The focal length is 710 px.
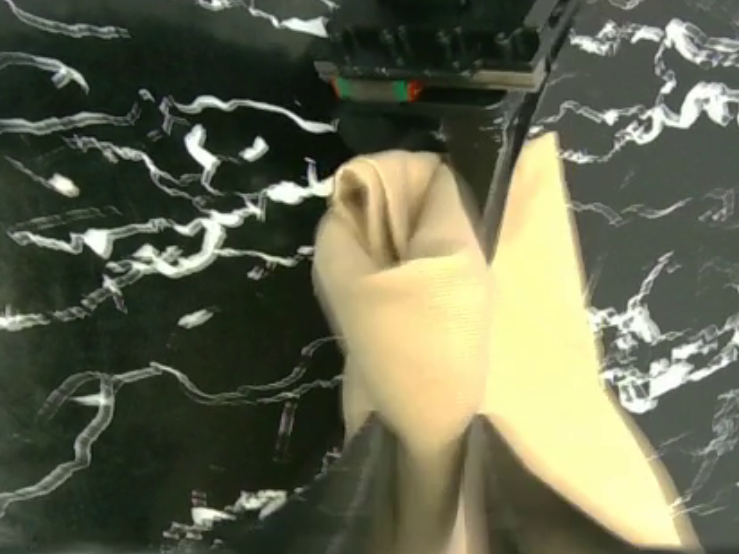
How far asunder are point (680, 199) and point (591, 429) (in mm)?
167

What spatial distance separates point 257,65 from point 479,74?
0.102 metres

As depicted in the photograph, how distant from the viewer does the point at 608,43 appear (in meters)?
0.384

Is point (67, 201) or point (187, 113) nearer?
point (67, 201)

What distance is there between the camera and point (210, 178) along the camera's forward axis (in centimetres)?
26.4

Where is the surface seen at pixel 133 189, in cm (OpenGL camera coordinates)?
(-8.0, 2.9, -25.1)

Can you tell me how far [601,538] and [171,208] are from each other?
0.208 m

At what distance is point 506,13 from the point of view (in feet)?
0.717

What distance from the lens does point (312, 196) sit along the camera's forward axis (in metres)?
0.281

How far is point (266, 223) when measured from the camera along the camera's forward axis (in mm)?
270

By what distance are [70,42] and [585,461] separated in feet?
0.812

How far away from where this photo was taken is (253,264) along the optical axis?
0.865 feet

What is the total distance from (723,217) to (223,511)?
0.327m

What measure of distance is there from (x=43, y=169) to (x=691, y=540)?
33.1 cm

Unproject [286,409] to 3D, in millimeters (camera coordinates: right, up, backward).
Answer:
(-30, -48, -256)

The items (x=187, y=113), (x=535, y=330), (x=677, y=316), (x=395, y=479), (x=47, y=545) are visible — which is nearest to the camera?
(x=395, y=479)

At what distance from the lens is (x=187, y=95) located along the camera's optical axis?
0.267 metres

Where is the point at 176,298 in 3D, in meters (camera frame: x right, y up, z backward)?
(-0.066, -0.008, -0.248)

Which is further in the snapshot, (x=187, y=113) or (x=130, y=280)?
(x=187, y=113)

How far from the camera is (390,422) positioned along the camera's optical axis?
0.133m

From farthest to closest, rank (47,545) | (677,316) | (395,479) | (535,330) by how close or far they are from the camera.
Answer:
(677,316) > (535,330) > (47,545) > (395,479)

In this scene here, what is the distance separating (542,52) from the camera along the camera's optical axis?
0.219 m

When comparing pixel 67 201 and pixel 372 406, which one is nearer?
pixel 372 406
